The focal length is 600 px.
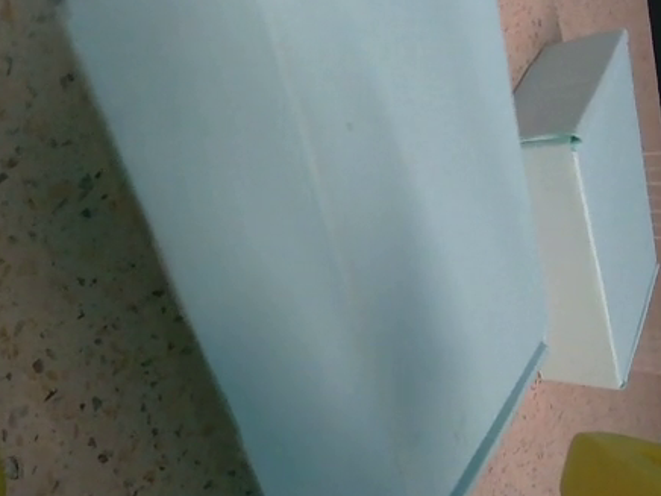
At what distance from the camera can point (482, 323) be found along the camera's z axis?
179 millimetres

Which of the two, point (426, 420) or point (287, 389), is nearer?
point (287, 389)

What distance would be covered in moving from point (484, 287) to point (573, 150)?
4.01 inches

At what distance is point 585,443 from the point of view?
9.1 cm

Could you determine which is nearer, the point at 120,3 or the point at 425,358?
the point at 120,3

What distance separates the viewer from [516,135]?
19.4cm

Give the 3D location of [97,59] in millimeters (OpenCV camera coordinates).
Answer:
(-32, -26, 78)

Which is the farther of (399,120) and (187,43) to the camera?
(399,120)

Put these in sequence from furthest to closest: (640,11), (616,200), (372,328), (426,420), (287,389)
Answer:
1. (640,11)
2. (616,200)
3. (426,420)
4. (372,328)
5. (287,389)

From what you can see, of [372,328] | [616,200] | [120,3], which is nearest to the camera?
[120,3]

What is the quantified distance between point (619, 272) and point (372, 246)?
0.727 feet

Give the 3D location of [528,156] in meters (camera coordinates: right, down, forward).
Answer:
(0.083, -0.039, 0.260)

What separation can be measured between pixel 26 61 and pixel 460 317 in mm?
124

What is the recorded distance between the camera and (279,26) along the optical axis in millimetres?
107

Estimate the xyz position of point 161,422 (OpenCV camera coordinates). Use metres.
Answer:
(-0.040, 0.041, 0.138)

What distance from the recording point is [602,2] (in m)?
0.422

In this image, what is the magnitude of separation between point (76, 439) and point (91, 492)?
0.042ft

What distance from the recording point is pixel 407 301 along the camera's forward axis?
0.145 metres

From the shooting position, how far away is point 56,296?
116mm

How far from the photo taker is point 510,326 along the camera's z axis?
19.5cm

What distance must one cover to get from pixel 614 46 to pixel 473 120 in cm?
17.0

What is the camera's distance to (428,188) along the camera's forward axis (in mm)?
151

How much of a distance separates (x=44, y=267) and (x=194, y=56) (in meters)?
0.055
